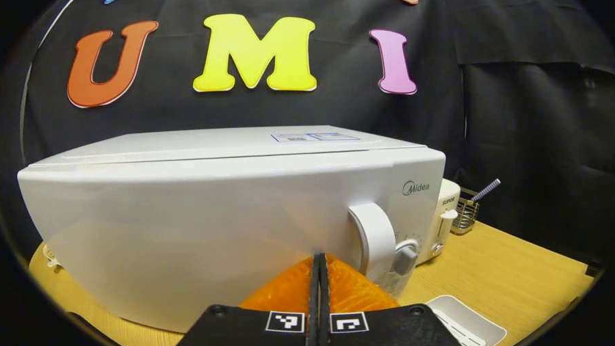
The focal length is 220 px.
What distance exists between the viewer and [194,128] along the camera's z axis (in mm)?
483

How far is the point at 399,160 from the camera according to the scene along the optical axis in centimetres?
14.4

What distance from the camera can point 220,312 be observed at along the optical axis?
67mm

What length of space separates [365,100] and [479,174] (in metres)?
0.602

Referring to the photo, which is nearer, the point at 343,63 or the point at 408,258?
the point at 408,258

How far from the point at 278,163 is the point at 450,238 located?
0.438 m

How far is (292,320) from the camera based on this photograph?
0.067 m

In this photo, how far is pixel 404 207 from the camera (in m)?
0.156

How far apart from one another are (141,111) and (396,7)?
99.0 cm

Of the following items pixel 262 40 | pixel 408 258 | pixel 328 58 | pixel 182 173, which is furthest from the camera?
pixel 328 58

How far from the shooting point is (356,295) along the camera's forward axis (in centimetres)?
9.0

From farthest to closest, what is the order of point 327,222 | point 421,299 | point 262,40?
1. point 262,40
2. point 421,299
3. point 327,222

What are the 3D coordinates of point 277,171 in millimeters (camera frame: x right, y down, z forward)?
(-17, -1, 119)

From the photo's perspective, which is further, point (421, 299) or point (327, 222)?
point (421, 299)

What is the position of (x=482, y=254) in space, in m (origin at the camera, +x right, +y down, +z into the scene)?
(0.340, 0.191, 0.300)

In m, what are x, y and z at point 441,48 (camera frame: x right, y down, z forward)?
(0.565, -0.600, 0.654)

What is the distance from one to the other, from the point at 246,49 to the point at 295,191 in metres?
0.557

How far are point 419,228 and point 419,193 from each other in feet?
0.135

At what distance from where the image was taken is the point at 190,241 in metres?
0.112

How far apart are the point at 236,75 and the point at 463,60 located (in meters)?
0.905

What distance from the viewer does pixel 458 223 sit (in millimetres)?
378

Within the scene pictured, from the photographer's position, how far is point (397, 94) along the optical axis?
65.5 cm

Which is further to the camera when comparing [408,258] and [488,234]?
[488,234]
